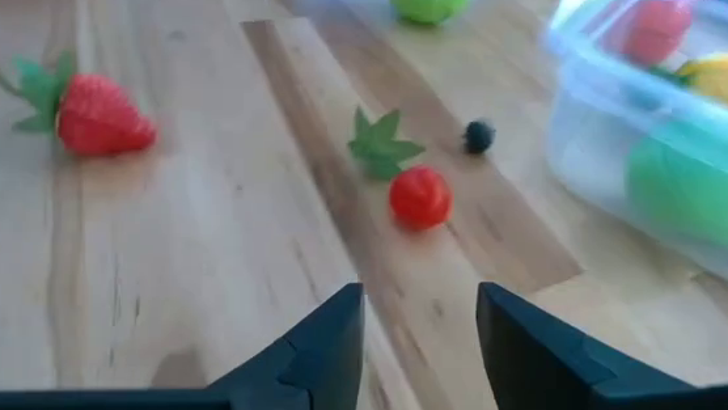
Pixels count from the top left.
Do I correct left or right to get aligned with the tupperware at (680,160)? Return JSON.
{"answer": "right"}
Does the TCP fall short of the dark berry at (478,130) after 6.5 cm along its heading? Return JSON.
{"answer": true}
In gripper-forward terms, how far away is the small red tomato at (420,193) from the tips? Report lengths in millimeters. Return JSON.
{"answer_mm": 65}
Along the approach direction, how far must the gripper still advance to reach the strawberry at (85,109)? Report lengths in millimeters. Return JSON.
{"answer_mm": 72}
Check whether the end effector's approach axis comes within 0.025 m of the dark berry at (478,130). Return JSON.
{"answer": false}
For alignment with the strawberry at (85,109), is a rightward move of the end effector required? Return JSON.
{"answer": false}
